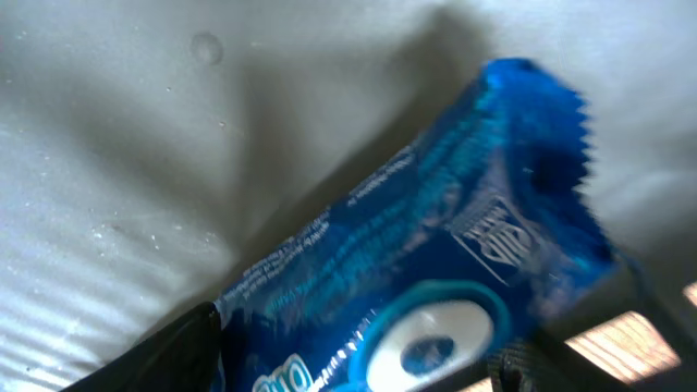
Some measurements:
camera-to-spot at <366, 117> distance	94 millimeters
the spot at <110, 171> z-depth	98 millimeters
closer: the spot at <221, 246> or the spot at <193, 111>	The spot at <193, 111>
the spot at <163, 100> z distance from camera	88 millimeters
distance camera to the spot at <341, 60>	86 millimeters
